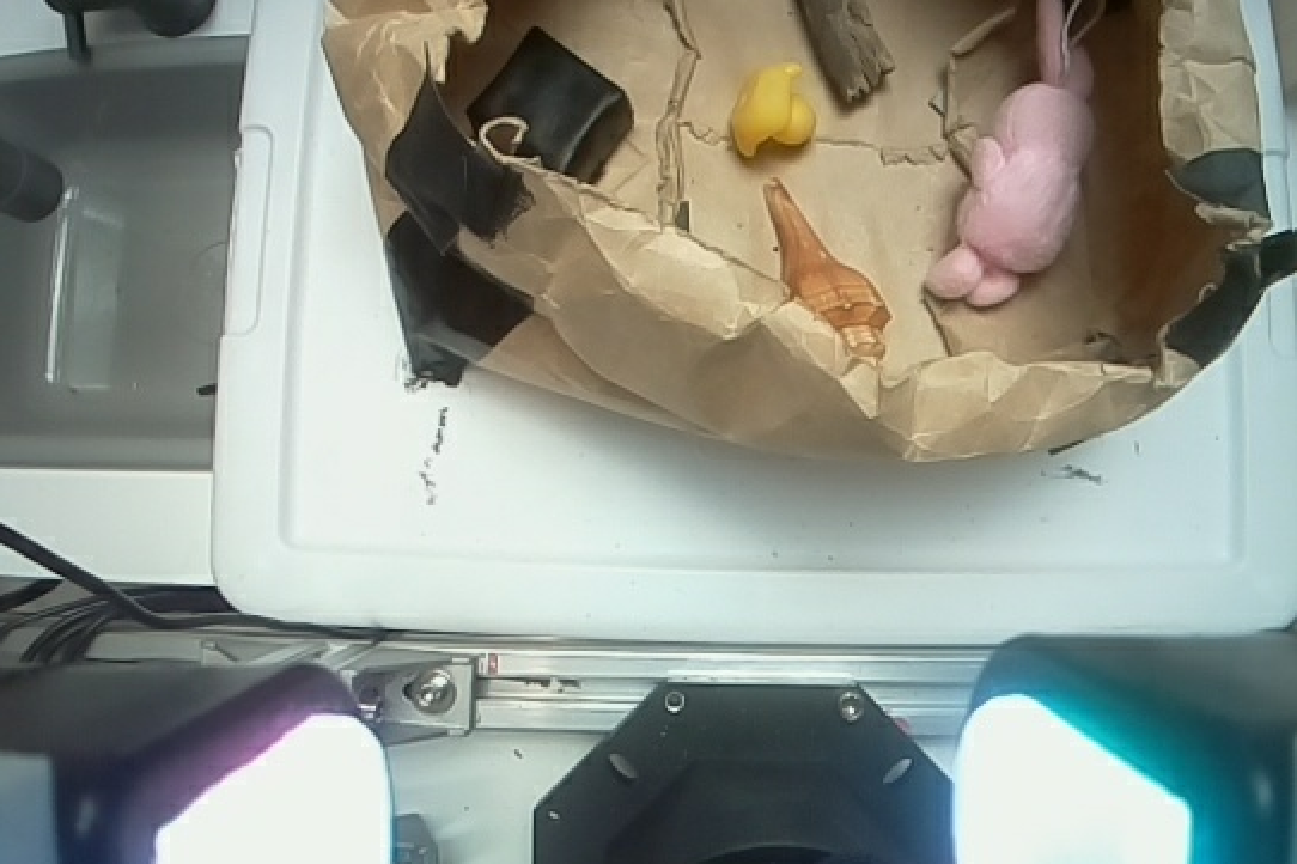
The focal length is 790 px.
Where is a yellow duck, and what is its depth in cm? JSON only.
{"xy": [771, 111], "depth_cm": 28.1}
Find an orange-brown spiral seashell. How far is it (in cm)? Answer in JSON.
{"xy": [831, 281], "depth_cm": 27.5}
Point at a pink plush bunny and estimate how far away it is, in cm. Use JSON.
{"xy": [1015, 183], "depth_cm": 25.8}
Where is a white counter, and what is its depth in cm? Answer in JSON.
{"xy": [759, 539], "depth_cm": 28.6}
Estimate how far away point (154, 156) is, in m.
0.313
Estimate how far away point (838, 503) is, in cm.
28.7
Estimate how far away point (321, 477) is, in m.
0.291
